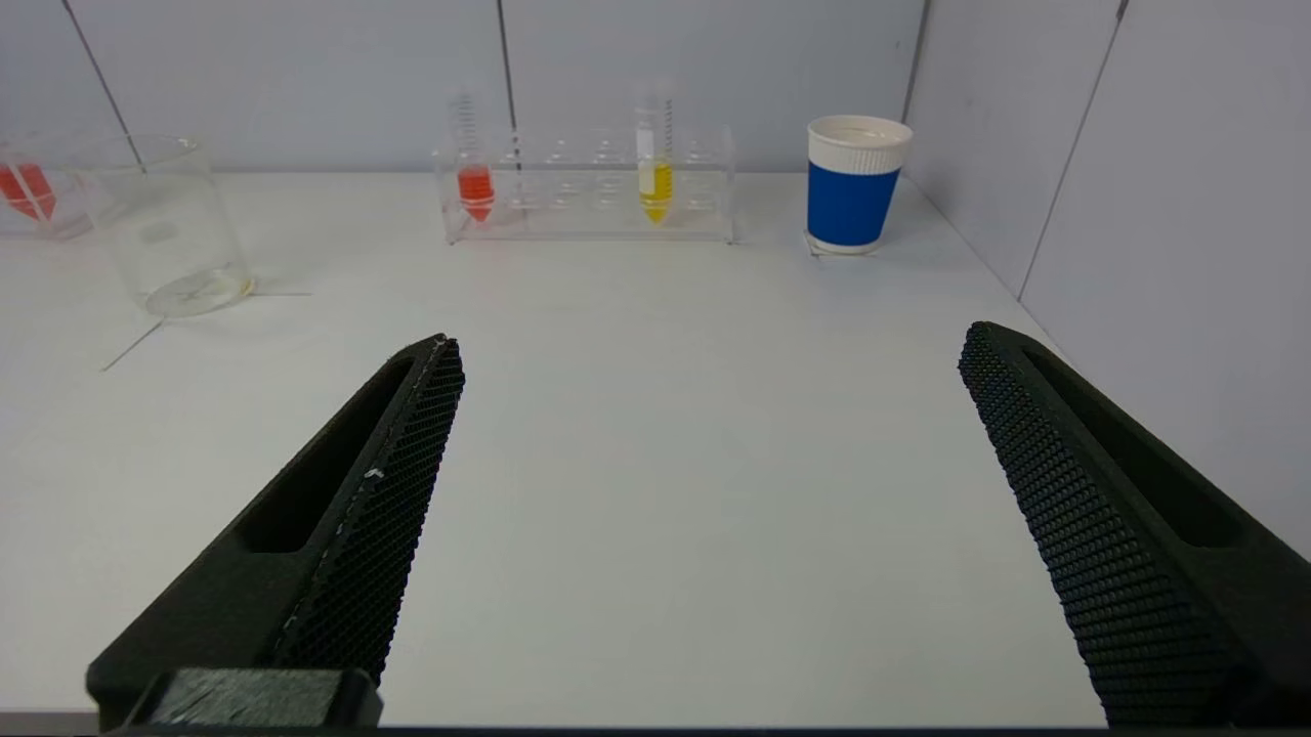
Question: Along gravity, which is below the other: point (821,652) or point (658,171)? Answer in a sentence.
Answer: It's point (821,652).

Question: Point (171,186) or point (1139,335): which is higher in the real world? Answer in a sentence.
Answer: It's point (171,186).

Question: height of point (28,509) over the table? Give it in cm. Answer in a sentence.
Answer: Its height is 0.0 cm.

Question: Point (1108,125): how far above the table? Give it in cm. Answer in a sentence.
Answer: It's 13.0 cm up.

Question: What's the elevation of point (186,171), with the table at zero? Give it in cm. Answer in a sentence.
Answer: It's 9.3 cm up.

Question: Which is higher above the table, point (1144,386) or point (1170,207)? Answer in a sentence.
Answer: Point (1170,207) is higher.

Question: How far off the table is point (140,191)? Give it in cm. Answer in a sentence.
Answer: It's 8.7 cm up.

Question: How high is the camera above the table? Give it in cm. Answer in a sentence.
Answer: The camera is at 23.5 cm.

